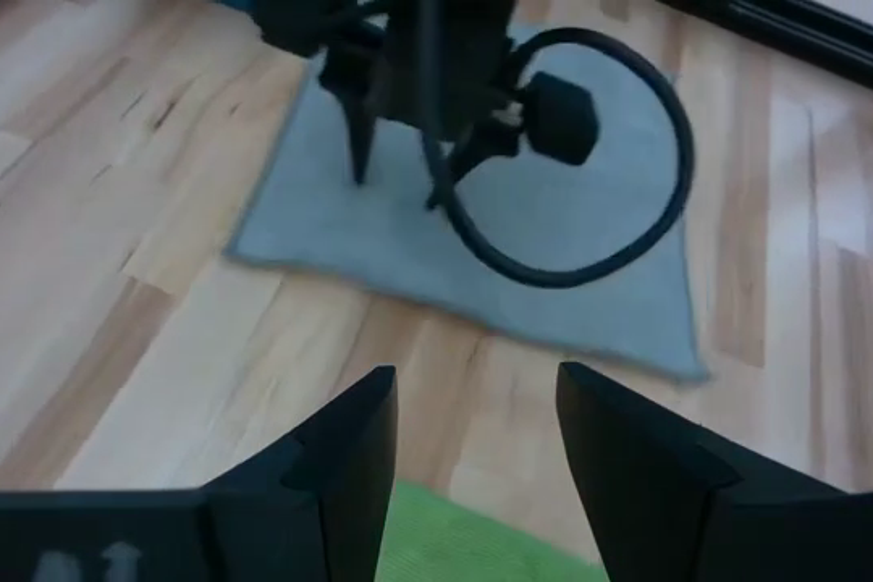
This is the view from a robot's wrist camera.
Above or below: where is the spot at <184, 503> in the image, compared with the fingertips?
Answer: below
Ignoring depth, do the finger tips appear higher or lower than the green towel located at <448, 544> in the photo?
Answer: higher
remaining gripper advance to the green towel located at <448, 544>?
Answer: 10.4 centimeters
